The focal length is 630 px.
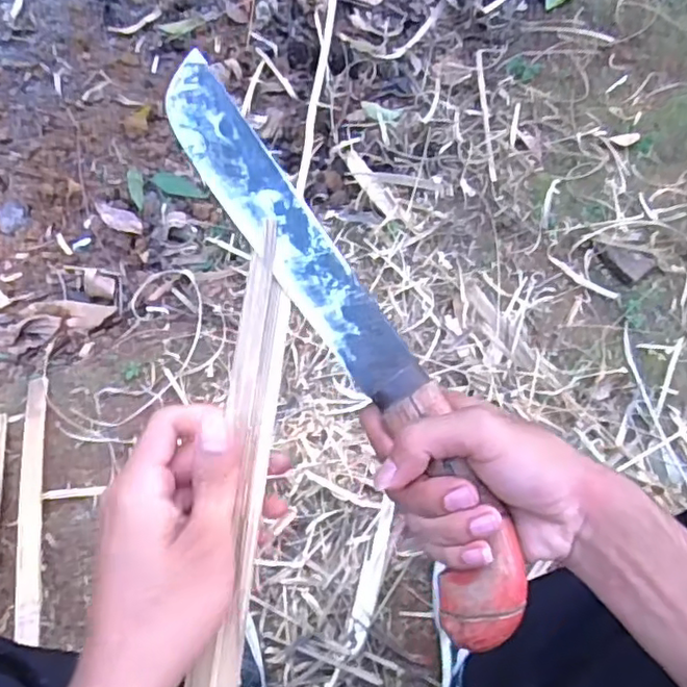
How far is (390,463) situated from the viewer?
0.310 m

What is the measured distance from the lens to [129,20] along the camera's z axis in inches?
46.29

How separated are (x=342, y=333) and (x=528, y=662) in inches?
14.33

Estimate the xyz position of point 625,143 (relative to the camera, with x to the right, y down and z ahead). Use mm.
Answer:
(458, -326, 1033)

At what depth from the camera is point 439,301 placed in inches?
36.07

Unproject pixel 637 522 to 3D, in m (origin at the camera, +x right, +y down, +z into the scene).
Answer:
(0.144, 0.087, 0.310)

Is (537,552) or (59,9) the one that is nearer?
(537,552)

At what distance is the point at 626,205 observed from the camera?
97.4cm

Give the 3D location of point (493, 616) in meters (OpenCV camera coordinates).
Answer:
(0.073, 0.132, 0.307)

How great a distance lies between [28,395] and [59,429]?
7.8 centimetres

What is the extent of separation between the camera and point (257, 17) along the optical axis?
1.201 metres

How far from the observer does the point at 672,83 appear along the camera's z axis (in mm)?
1100

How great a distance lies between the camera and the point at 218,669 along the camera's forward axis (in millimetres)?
307

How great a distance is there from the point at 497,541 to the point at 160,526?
0.159 meters

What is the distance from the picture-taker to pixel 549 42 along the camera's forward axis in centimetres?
119.6

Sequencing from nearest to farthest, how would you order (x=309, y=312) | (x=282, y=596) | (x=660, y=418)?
(x=309, y=312) → (x=282, y=596) → (x=660, y=418)

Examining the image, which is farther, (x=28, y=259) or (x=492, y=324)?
(x=28, y=259)

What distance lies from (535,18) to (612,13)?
140 mm

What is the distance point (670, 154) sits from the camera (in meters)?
1.026

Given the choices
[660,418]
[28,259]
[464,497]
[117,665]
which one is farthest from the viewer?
[28,259]

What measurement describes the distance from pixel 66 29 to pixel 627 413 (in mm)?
1128

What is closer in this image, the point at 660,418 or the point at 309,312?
the point at 309,312

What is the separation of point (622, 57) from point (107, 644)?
48.55 inches
